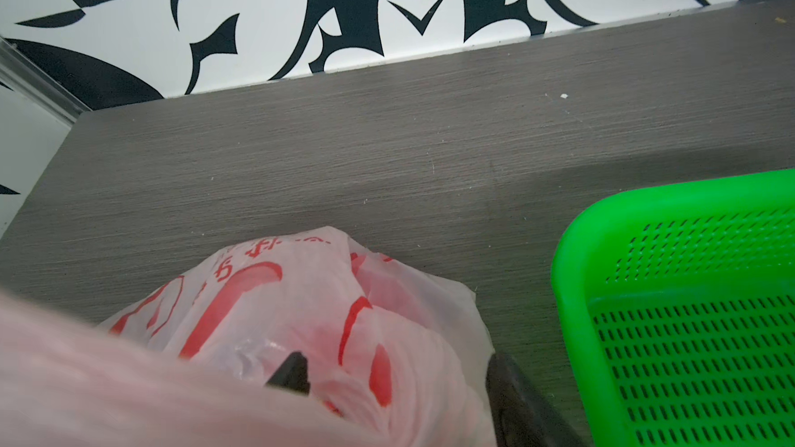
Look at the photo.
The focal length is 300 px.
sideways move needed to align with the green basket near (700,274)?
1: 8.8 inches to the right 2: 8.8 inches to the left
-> 1: 8.8 inches to the right
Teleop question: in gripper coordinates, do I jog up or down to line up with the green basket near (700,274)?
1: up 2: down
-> 2: down
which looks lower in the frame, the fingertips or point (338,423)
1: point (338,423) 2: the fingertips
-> 1: point (338,423)
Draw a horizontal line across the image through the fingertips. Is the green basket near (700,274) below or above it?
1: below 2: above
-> 2: above
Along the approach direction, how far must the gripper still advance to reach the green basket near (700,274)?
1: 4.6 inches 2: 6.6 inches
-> 1: 4.6 inches
